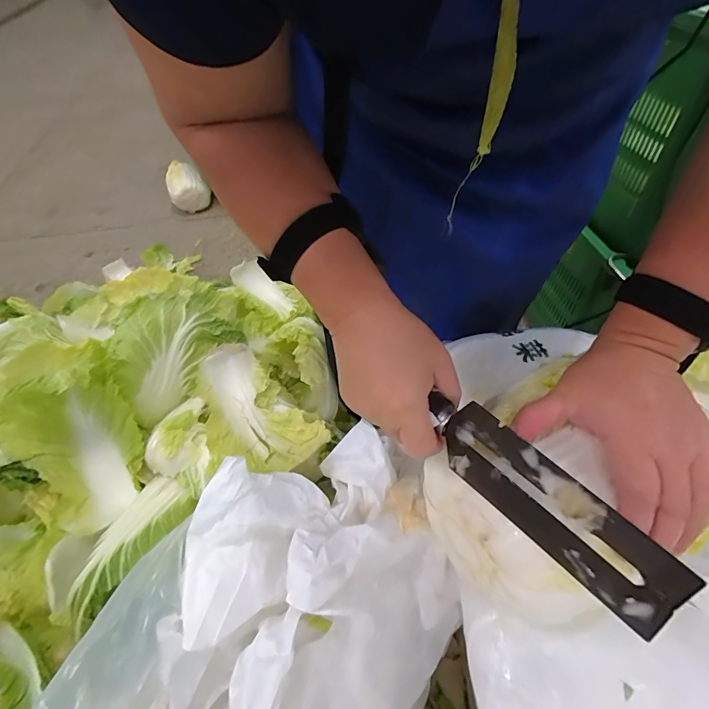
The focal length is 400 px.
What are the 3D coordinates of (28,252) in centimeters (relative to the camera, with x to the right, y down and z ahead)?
(-107.4, -33.6, 132.7)

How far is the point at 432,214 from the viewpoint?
1.476ft

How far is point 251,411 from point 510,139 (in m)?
0.518

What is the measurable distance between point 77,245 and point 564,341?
1560 mm

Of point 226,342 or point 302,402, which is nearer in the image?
point 226,342

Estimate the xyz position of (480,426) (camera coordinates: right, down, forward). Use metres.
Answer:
(0.082, 0.047, 0.261)

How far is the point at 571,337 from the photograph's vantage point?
0.557 m

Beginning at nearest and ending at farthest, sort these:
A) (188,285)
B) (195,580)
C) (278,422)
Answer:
(195,580) < (278,422) < (188,285)

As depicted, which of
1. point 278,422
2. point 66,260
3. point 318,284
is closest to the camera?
point 318,284

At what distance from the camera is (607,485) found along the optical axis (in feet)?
0.864

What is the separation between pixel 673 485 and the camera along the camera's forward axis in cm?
24.6

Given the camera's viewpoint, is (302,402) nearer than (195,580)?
No

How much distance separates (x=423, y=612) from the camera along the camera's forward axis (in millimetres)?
452

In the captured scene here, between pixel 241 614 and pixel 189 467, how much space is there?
8.61 inches

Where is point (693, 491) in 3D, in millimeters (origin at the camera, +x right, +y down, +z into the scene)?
(209, 84, 248)

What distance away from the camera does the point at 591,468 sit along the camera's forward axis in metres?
0.270

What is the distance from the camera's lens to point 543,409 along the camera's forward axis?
0.945 ft

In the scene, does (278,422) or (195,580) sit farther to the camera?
(278,422)

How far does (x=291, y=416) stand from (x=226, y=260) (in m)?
0.891

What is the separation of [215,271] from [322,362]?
77.3 centimetres

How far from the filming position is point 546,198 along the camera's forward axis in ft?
1.446

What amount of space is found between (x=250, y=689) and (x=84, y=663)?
168 mm

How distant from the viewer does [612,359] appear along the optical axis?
282 mm
